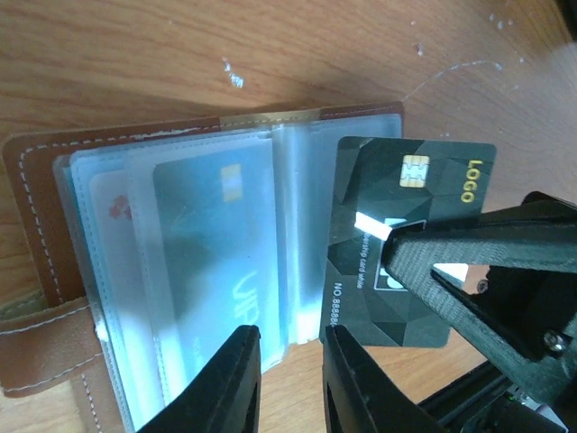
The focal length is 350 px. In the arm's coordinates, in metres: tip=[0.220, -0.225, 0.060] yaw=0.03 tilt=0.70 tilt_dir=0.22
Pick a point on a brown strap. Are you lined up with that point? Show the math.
Brown strap: at (50, 345)
Spot straight below the gripper: (224, 294)
Error right in the picture ~ -0.051 m
Error up in the picture ~ 0.000 m
Picture right, in the arm's axes = (cos(yaw), sin(yaw)) = (cos(0.03), sin(0.03)) = (1.000, 0.030)
Picture up, in the arm's axes = (-sin(yaw), cos(yaw)) = (-0.030, 1.000)
Move = error right * picture right + error up * picture up = -0.051 * (1.000, 0.030) + 0.000 * (-0.030, 1.000) = (-0.051, -0.002) m
Goal = tip + move = (0.220, -0.225) + (-0.051, -0.002) = (0.169, -0.227) m
Length of the move = sqrt((-0.051)**2 + (-0.002)**2) = 0.051 m
Lined up (within 0.02 m)? 0.051 >= 0.02, so no
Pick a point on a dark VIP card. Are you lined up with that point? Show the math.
Dark VIP card: at (393, 182)
Spot straight below the gripper: (224, 294)
Error right in the picture ~ 0.052 m
Error up in the picture ~ 0.036 m
Picture right, in the arm's axes = (cos(yaw), sin(yaw)) = (cos(0.03), sin(0.03)) = (1.000, 0.030)
Picture up, in the arm's axes = (-sin(yaw), cos(yaw)) = (-0.030, 1.000)
Move = error right * picture right + error up * picture up = 0.052 * (1.000, 0.030) + 0.036 * (-0.030, 1.000) = (0.051, 0.038) m
Goal = tip + move = (0.220, -0.225) + (0.051, 0.038) = (0.271, -0.187) m
Length of the move = sqrt(0.051**2 + 0.038**2) = 0.064 m
Lined up (within 0.02 m)? 0.064 >= 0.02, so no
